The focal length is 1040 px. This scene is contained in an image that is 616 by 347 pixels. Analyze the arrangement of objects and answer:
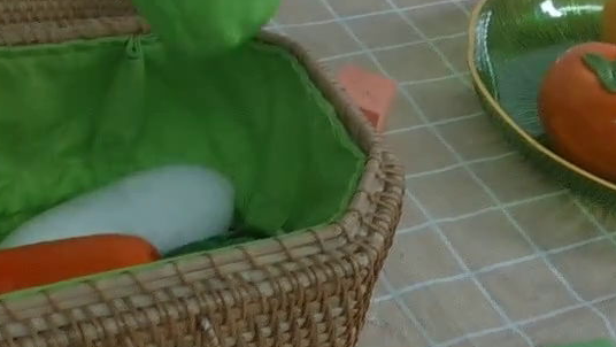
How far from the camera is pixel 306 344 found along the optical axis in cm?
41.1

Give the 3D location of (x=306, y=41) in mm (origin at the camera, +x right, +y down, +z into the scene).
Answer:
(-2, -91, 735)

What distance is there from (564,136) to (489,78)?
73 millimetres

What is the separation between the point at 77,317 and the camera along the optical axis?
346mm

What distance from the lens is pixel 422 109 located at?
27.54 inches

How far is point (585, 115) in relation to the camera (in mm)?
626

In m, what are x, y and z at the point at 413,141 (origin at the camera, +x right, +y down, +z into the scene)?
(0.067, -0.020, 0.671)

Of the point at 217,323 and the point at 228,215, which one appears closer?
the point at 217,323

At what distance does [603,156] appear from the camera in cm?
62.4

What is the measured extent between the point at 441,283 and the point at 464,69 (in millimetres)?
217

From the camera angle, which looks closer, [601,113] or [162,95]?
[162,95]

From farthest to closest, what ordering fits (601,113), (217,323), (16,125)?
1. (601,113)
2. (16,125)
3. (217,323)

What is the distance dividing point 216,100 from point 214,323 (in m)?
0.14

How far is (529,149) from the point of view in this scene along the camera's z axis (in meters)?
0.63

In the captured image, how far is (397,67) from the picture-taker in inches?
28.80

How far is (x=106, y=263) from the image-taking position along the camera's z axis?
1.436 ft

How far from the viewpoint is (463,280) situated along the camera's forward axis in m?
0.58

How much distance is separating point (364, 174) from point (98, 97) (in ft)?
0.45

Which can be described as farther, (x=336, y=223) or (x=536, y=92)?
(x=536, y=92)

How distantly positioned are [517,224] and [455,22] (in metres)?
0.22

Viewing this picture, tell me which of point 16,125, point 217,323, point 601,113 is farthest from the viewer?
point 601,113

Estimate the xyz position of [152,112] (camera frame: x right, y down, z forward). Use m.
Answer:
(-0.073, -0.029, 0.487)

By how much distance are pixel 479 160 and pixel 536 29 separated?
0.14 metres
